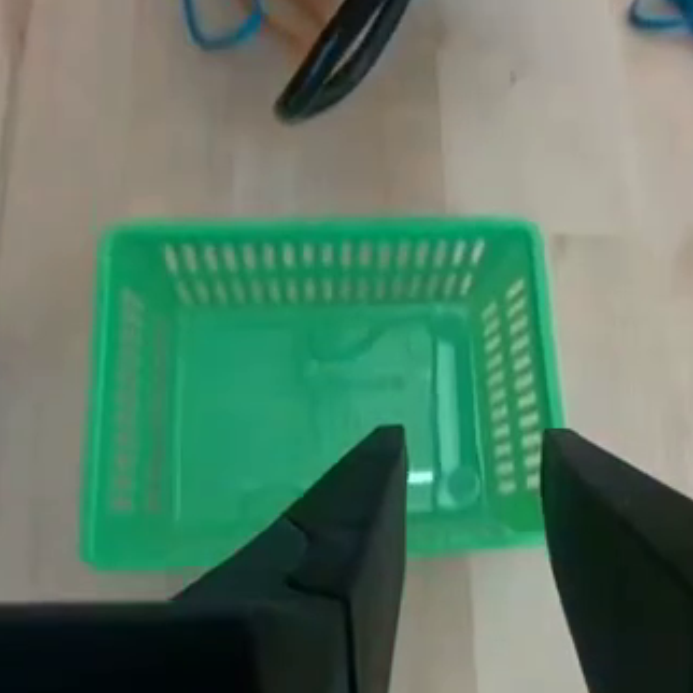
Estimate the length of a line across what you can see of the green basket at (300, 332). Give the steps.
Physical span ≈ 14.9 cm
Edge pixels: (90, 397), (557, 388)
Apparent span = sqrt((557 - 90)^2 + (397 - 388)^2) = 467 px
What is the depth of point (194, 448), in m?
0.267
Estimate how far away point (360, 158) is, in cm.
31.2
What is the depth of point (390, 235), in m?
0.246
